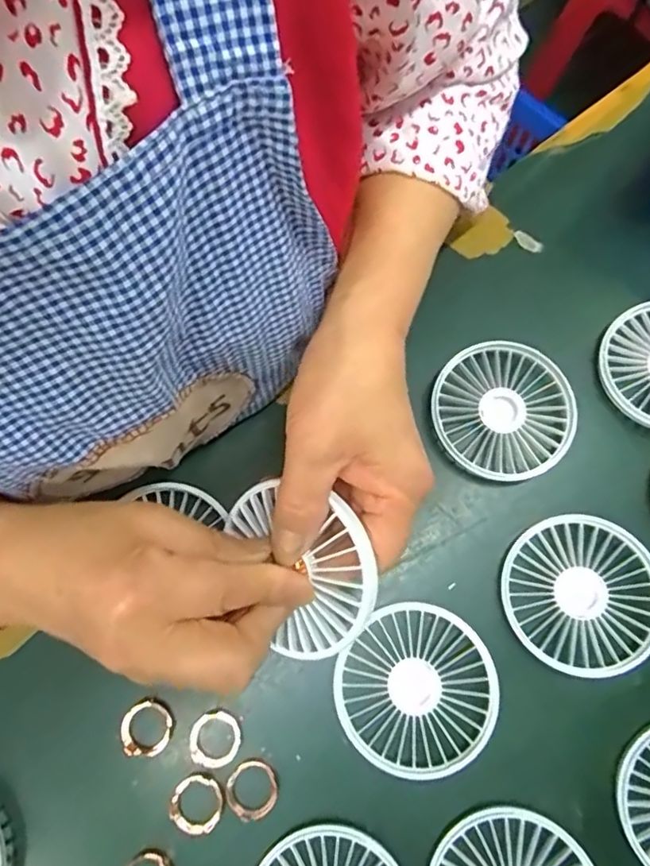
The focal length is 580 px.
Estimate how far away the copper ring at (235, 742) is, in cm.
32.3
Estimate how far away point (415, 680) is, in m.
0.320
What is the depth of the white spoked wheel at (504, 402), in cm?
36.9
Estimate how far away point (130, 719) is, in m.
0.323
